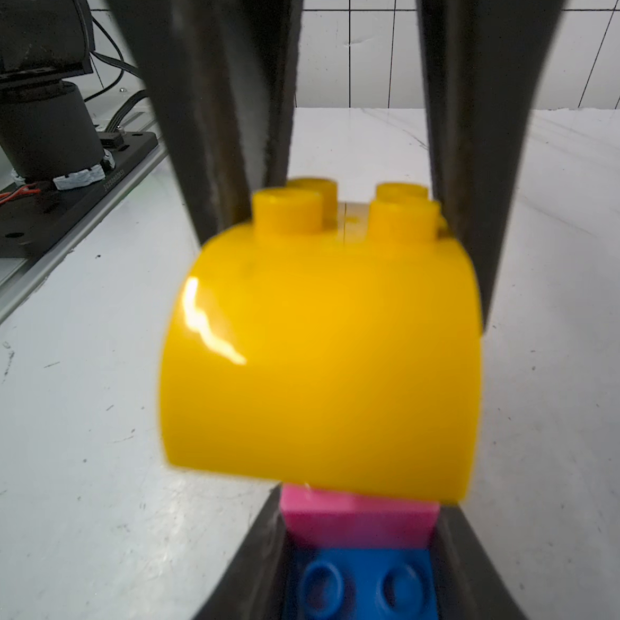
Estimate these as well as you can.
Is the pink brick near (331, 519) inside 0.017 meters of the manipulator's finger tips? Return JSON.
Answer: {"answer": false}
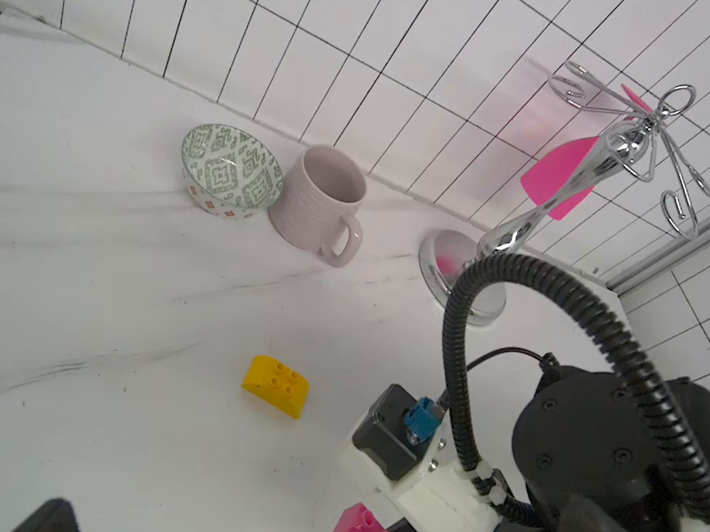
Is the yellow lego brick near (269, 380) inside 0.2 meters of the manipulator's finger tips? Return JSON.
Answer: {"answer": false}
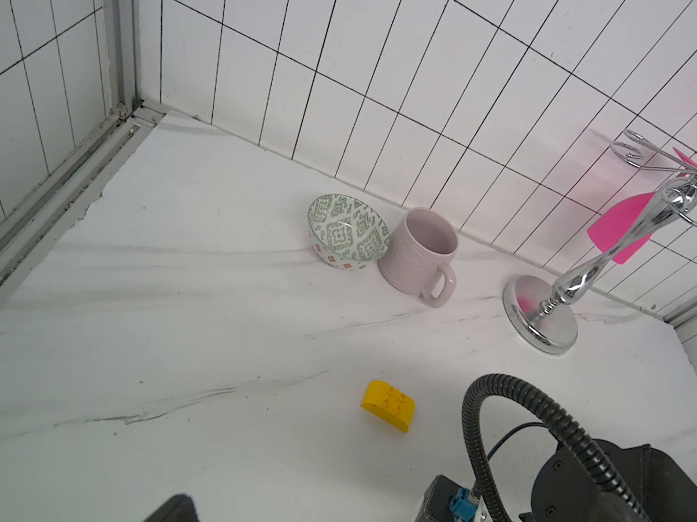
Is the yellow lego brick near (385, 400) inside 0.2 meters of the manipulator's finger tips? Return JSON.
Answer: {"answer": false}
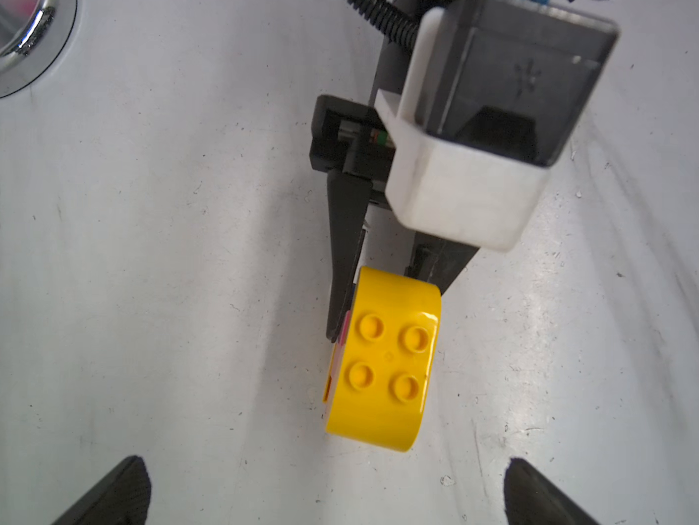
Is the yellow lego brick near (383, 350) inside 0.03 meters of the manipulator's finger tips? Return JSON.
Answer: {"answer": false}
